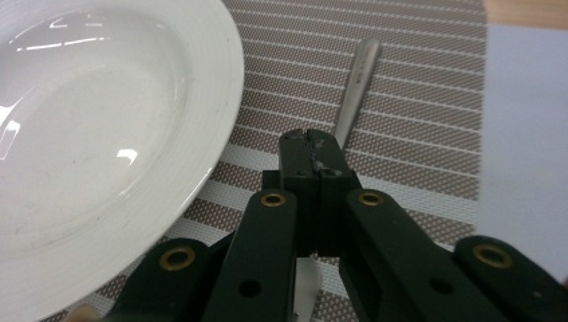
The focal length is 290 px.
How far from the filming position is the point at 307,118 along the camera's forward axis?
163 millimetres

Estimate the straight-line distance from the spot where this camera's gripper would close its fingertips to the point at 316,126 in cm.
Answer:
5.5

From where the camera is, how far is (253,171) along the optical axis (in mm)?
153

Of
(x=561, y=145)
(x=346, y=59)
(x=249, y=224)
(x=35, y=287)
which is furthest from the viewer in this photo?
(x=346, y=59)

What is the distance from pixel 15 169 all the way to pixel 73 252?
0.312 ft

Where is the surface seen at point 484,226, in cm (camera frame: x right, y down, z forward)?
(8.9, 2.8, 12.7)

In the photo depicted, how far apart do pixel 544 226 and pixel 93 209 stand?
209mm

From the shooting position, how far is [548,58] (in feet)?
0.521

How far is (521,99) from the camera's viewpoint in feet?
0.494

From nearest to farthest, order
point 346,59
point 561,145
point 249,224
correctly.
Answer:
point 249,224, point 561,145, point 346,59

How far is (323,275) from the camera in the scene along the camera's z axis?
12.7 centimetres

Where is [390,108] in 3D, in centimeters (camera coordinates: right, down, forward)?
(5.9, -2.9, 15.9)

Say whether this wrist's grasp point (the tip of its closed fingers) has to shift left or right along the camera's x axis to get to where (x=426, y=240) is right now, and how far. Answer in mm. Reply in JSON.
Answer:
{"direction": "right", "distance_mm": 22}

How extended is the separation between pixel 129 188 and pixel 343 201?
100 millimetres

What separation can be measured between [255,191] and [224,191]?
0.053 ft

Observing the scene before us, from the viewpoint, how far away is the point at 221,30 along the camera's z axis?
0.151m

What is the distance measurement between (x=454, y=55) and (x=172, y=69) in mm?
165

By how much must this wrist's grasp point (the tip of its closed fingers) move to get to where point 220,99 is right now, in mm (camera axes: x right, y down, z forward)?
(-38, -37, 21)

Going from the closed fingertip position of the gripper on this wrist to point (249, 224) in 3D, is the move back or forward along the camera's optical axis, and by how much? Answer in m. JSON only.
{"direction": "back", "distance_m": 0.044}

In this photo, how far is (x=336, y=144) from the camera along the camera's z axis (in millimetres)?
105

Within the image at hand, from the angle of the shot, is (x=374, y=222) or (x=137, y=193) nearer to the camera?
(x=374, y=222)

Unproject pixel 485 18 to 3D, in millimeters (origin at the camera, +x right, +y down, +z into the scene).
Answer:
(125, -88, 177)

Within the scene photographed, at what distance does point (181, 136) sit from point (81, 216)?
6.7 cm

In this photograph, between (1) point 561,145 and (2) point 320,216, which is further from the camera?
(1) point 561,145

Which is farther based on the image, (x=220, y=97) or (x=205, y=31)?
(x=205, y=31)

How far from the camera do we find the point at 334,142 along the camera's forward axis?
0.106 m

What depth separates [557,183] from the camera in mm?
131
